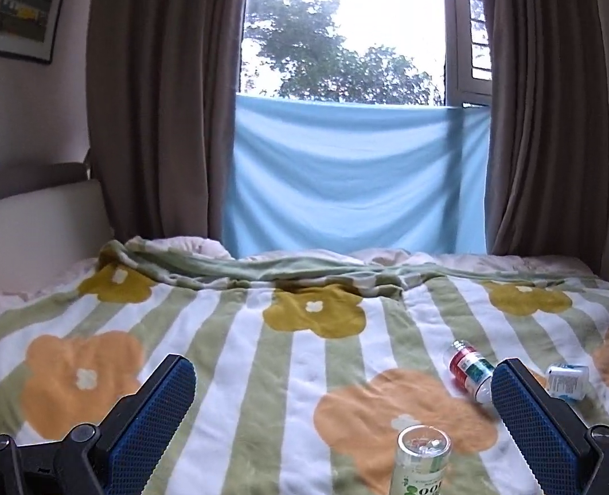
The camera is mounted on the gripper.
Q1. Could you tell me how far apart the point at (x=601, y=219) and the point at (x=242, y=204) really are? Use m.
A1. 1.502 meters

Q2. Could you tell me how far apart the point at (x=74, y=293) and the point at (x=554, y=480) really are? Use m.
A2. 0.953 meters

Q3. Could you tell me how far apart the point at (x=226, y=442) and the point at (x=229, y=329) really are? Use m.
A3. 0.346 meters

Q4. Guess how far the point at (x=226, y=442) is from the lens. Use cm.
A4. 44.1 centimeters

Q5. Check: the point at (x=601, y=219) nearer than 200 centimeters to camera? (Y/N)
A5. Y

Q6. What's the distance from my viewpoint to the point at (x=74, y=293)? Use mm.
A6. 755 millimeters

